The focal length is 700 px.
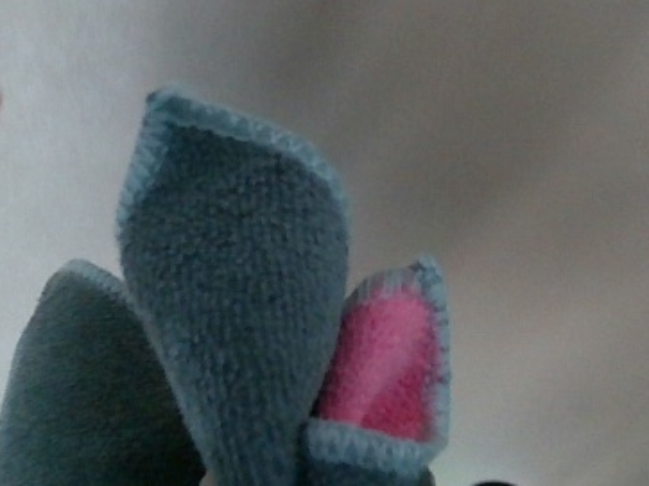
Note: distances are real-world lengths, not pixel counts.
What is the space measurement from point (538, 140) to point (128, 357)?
0.765ft

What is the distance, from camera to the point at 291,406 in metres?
0.116

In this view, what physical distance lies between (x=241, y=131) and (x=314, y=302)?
0.036 metres

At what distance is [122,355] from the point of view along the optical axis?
0.178m

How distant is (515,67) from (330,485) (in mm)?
244

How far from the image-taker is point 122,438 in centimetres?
16.9

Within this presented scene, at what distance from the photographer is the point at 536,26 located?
290mm

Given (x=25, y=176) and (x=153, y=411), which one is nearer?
(x=153, y=411)

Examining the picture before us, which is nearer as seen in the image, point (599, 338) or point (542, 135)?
point (542, 135)

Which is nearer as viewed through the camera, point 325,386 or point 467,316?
point 325,386

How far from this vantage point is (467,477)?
22.93 inches

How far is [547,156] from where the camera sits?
342mm

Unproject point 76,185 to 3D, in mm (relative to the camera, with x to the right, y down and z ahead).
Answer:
(-123, -29, 353)

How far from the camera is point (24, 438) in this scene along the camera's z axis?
7.10 inches

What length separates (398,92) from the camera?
1.032ft

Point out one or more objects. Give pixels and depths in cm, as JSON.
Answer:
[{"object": "cloth", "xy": [237, 332], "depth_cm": 11.6}]

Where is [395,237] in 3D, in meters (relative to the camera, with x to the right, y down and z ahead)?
(0.039, -0.004, 0.381)

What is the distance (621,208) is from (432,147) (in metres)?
0.116
